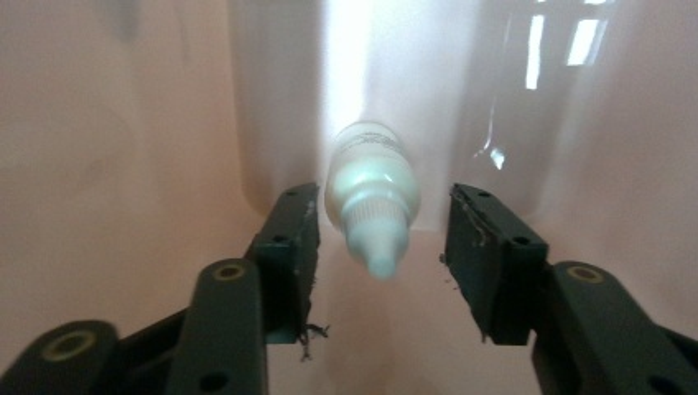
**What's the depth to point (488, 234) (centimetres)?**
about 7.9 centimetres

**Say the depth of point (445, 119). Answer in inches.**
about 5.9 inches

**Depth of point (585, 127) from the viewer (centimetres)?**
about 14.6 centimetres

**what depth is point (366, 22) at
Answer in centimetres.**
about 13.4 centimetres

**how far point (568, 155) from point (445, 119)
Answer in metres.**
about 0.056 metres

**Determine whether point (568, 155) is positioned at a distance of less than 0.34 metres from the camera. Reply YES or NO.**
YES

